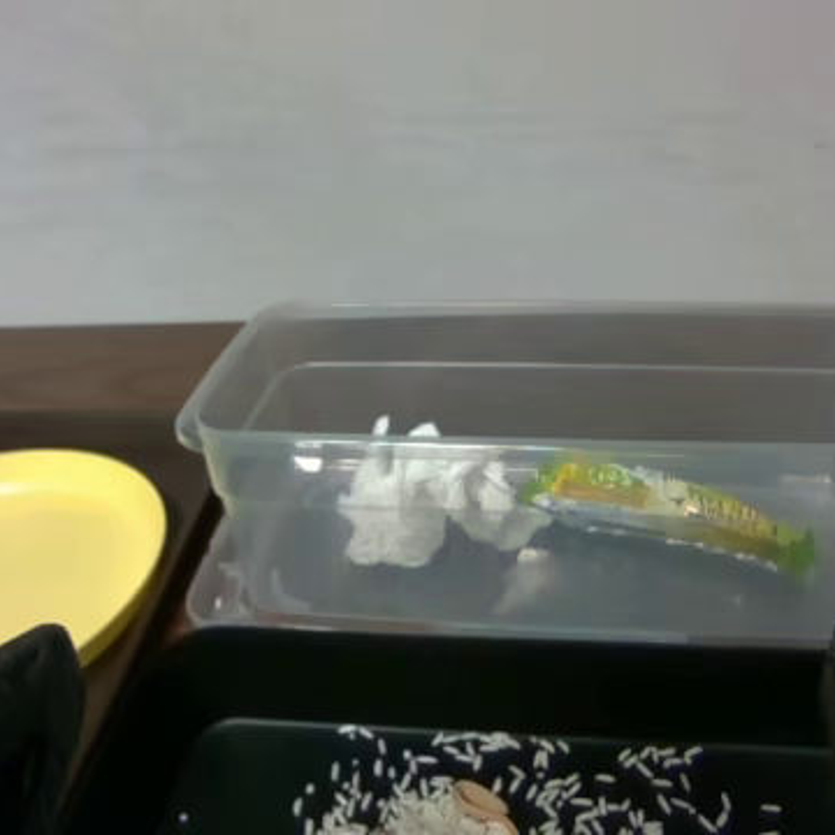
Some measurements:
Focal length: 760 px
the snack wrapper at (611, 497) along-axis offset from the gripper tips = 17.0 centimetres
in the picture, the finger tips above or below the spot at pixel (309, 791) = above
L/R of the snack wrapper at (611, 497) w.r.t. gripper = right
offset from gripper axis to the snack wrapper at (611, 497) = right 6.4 centimetres; down 7.3 centimetres
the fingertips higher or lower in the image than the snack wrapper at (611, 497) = lower
